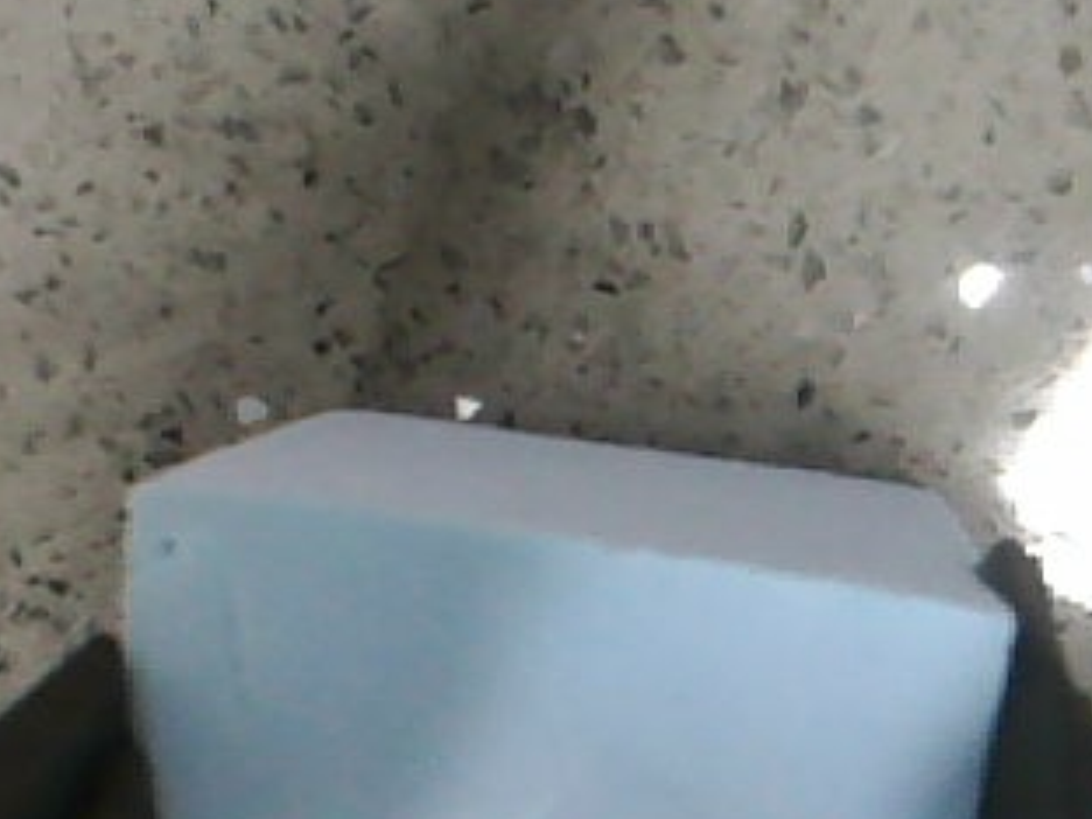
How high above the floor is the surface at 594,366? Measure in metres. roughly 0.000 m
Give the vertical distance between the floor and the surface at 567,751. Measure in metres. roughly 0.062 m
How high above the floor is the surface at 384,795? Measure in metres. roughly 0.062 m
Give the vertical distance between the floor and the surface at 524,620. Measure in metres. roughly 0.062 m
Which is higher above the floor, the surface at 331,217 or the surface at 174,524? the surface at 174,524
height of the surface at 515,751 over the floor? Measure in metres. roughly 0.062 m
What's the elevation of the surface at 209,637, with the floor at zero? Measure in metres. roughly 0.062 m
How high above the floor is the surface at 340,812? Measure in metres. roughly 0.062 m
